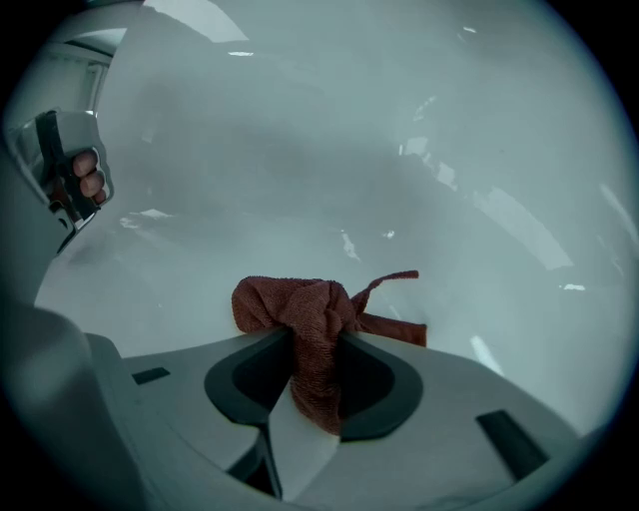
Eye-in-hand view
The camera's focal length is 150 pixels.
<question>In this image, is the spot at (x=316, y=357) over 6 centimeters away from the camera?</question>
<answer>yes</answer>
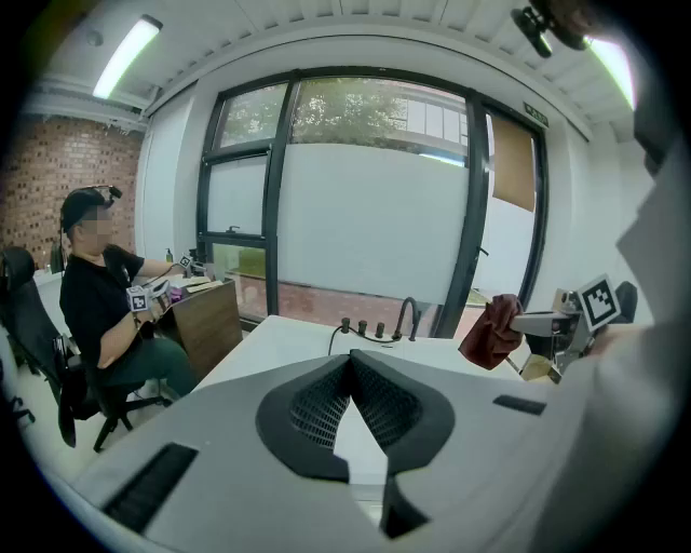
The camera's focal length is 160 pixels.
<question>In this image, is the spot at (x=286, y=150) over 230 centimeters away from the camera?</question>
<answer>no</answer>
